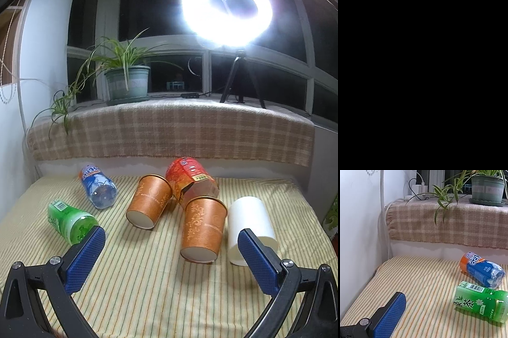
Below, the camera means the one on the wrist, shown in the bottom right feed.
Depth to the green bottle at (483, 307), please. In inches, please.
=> The green bottle at (483, 307) sits about 8.6 in away.
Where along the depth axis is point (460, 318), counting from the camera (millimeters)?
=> I'd say 251 mm.
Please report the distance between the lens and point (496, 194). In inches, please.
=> Around 16.2 in.
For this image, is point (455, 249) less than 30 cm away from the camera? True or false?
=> false
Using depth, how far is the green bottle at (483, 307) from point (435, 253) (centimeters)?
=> Straight line: 30.2 cm.
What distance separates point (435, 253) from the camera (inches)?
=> Close to 19.5 in.
